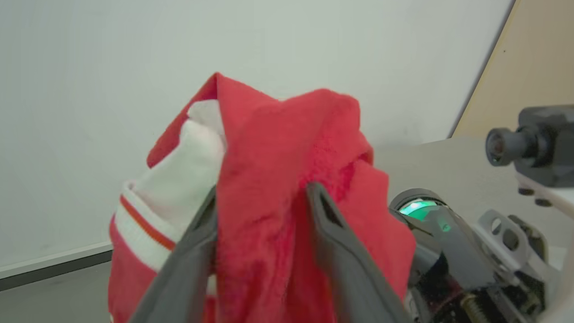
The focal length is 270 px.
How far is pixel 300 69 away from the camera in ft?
2.664

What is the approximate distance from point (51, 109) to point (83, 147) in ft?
0.306

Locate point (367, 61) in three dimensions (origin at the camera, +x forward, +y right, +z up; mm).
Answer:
(981, 280, 348)

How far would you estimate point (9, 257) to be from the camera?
517 mm

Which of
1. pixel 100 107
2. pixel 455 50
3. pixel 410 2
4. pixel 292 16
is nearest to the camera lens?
pixel 100 107

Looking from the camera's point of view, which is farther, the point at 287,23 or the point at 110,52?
the point at 287,23

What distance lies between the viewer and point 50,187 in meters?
0.519

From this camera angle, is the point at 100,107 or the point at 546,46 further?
the point at 546,46

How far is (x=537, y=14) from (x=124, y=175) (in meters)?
1.487

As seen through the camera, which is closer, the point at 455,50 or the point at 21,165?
the point at 21,165

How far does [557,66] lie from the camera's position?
101.1 centimetres

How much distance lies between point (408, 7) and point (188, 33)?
0.785m

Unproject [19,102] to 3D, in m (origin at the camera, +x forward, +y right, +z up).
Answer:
(0.433, -0.483, 0.109)

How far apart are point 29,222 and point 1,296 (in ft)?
0.732

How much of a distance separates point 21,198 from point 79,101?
23.8cm

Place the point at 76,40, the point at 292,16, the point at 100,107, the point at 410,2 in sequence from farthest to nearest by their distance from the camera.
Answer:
the point at 410,2 > the point at 292,16 > the point at 100,107 > the point at 76,40

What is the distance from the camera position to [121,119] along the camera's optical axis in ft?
1.837

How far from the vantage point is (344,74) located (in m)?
0.936

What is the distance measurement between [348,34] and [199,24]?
48.4cm

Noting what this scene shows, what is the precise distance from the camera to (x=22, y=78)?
423mm

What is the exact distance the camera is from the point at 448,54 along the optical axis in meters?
1.295

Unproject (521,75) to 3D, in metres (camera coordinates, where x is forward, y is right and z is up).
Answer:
(1.108, 0.914, 0.336)
